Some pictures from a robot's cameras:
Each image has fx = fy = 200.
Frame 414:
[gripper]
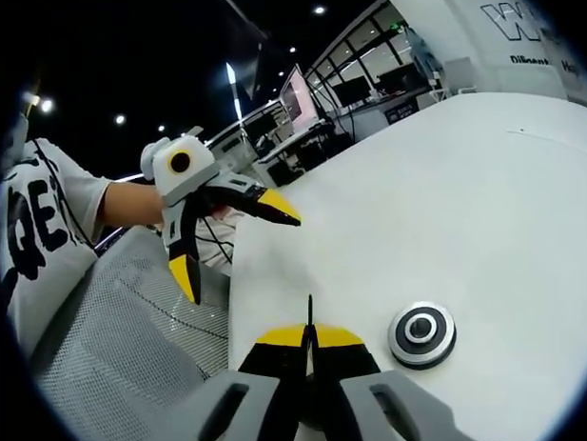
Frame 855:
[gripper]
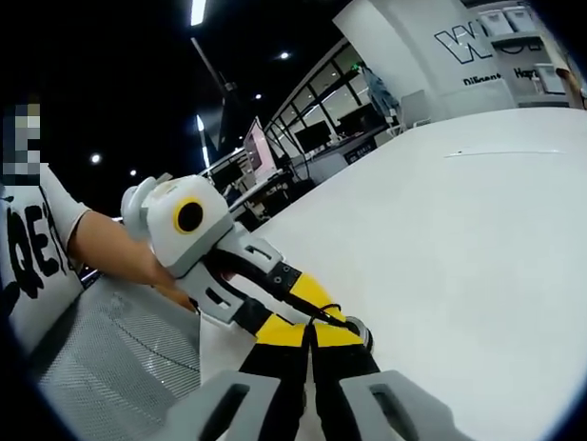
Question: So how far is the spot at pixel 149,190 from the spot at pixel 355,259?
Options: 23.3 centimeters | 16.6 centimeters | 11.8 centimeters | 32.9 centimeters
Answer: 23.3 centimeters

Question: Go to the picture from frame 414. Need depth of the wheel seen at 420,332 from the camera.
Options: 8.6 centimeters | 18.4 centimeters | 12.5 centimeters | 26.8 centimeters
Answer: 8.6 centimeters

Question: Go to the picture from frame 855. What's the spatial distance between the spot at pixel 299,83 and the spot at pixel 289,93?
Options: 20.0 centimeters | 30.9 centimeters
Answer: 30.9 centimeters

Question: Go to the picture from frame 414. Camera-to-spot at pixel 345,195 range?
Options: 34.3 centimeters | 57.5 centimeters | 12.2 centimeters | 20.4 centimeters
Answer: 34.3 centimeters

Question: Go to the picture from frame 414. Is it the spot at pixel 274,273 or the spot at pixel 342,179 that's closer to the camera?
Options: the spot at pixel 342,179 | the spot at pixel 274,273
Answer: the spot at pixel 274,273

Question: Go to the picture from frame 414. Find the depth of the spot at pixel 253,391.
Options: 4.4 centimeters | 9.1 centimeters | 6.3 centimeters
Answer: 4.4 centimeters

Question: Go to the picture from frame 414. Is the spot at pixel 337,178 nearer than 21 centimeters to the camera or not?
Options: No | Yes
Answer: No

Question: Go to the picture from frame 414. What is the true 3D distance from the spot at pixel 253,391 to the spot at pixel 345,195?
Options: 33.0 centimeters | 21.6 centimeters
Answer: 33.0 centimeters

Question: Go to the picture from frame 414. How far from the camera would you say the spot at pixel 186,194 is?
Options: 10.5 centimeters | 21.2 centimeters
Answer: 21.2 centimeters

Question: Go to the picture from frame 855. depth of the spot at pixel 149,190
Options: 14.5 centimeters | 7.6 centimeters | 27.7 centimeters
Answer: 14.5 centimeters

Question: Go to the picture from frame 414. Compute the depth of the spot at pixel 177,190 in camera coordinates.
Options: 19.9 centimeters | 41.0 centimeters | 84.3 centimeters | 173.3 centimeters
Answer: 19.9 centimeters

